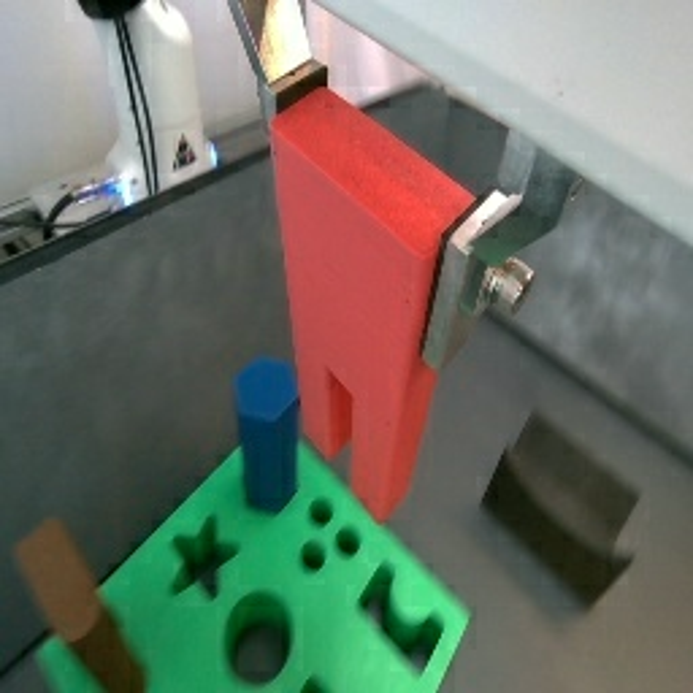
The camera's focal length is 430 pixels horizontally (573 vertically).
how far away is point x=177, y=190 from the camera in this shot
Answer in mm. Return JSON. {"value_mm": 461}
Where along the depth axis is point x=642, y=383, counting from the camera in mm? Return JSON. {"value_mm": 530}
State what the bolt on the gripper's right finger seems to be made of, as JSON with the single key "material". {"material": "metal"}
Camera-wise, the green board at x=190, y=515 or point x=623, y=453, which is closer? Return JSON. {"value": "green board at x=190, y=515"}
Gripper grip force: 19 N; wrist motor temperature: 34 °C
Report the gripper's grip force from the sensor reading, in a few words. 19 N
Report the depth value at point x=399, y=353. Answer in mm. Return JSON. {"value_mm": 136}
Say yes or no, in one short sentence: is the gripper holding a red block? Yes, the gripper is holding a red block.
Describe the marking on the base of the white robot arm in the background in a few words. A dark triangular logo
